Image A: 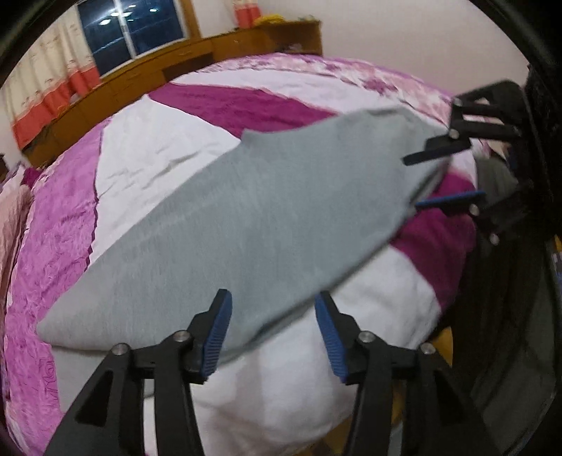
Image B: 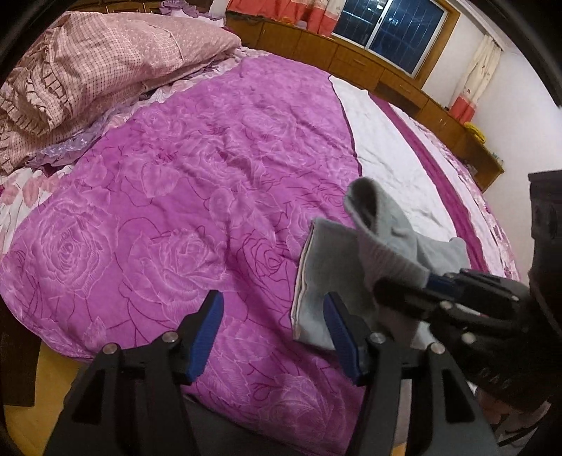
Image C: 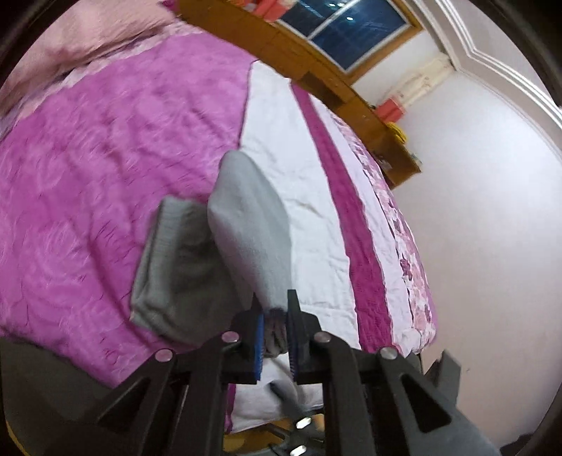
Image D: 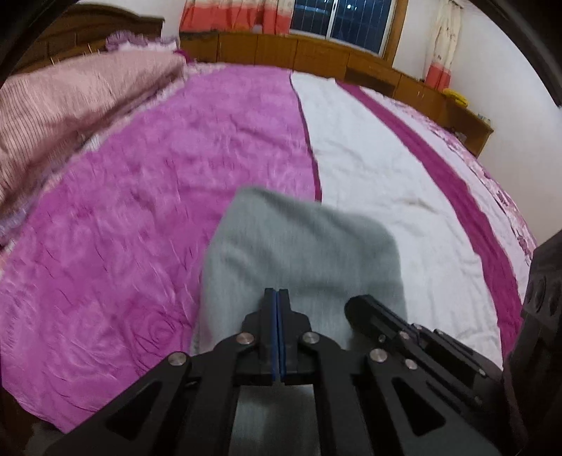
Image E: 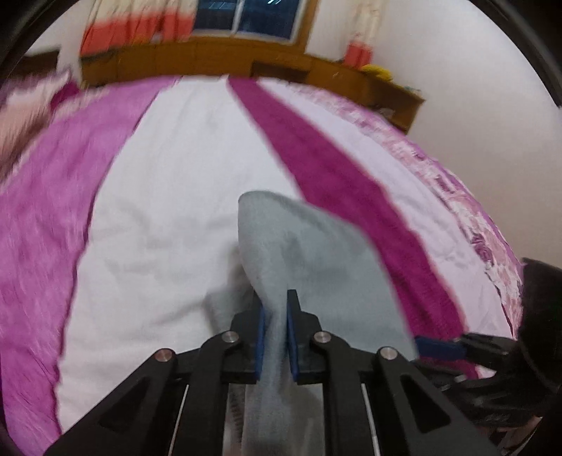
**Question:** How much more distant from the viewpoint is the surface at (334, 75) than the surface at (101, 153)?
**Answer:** about 133 centimeters

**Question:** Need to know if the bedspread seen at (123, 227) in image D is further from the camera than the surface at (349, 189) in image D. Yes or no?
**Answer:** no

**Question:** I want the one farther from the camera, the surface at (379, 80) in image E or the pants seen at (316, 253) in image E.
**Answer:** the surface at (379, 80) in image E

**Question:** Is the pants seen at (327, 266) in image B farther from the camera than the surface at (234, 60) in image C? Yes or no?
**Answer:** no

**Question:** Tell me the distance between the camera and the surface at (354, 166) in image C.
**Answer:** about 88 centimeters

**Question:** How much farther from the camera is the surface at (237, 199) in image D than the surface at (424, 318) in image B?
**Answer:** 7 centimeters

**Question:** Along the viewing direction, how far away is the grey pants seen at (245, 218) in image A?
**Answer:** about 20 centimeters

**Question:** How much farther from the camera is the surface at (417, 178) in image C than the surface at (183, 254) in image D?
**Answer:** 174 centimeters

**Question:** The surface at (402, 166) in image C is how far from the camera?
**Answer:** about 204 centimeters

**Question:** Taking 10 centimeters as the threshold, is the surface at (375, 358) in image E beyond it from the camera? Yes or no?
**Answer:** no

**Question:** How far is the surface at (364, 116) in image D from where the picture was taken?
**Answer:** about 53 centimeters

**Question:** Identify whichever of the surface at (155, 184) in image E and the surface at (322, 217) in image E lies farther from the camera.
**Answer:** the surface at (155, 184) in image E

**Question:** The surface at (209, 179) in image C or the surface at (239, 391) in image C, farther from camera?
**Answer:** the surface at (209, 179) in image C

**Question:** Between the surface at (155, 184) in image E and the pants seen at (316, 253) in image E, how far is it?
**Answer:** about 23 centimeters

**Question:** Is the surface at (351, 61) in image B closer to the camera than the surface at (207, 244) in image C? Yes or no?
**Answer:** no

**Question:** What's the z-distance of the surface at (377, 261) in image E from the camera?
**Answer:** about 19 centimeters

